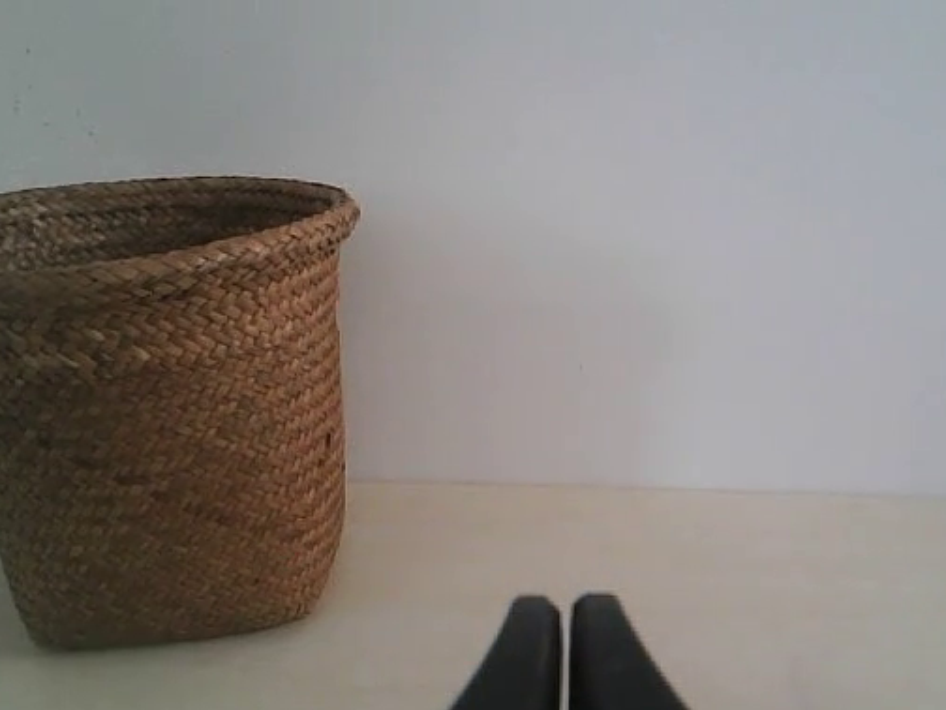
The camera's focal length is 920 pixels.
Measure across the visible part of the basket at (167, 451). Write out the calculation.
True span ≈ 30.1 cm
Edge pixels: (169, 179), (169, 641)
Span in the image = 641 − 179 = 462 px
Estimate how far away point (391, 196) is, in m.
0.632
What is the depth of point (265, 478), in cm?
50.5
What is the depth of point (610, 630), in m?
0.105
